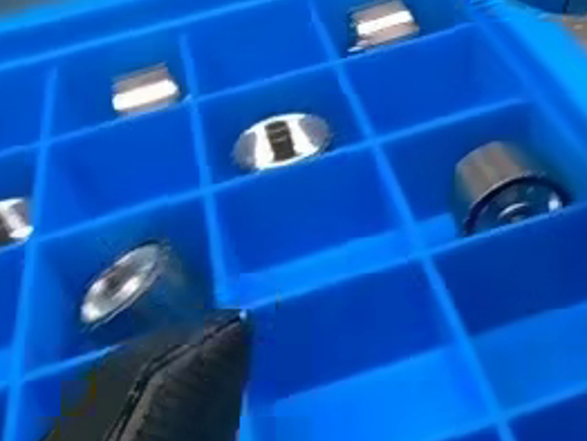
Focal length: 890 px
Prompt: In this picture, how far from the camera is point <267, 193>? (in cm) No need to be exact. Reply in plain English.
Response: 28 centimeters from the camera.

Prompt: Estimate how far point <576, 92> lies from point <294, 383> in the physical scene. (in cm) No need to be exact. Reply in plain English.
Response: About 11 centimeters apart.

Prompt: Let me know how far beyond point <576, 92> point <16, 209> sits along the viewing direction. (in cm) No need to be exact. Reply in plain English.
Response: Point <16, 209> is farther by 6 centimeters.

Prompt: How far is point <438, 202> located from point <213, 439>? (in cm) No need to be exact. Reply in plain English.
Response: roughly 20 centimeters

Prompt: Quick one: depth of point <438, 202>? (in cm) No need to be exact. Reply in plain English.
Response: Around 28 centimeters.

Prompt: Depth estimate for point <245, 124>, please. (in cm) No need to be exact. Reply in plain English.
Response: Looks like 31 centimeters.

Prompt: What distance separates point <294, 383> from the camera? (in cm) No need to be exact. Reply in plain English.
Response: It's roughly 25 centimeters from the lens.

